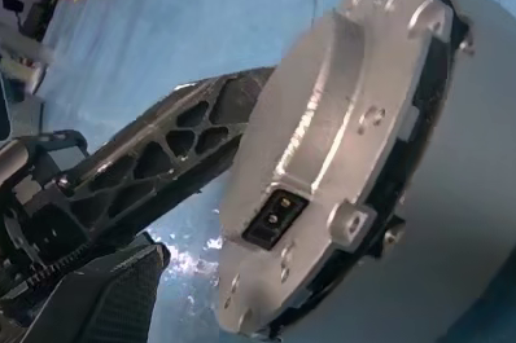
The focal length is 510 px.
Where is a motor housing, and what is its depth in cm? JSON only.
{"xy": [476, 139], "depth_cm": 7.8}
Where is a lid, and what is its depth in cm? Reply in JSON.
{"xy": [313, 165], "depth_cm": 8.4}
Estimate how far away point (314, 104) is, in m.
0.083
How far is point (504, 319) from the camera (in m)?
0.106
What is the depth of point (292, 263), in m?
0.088
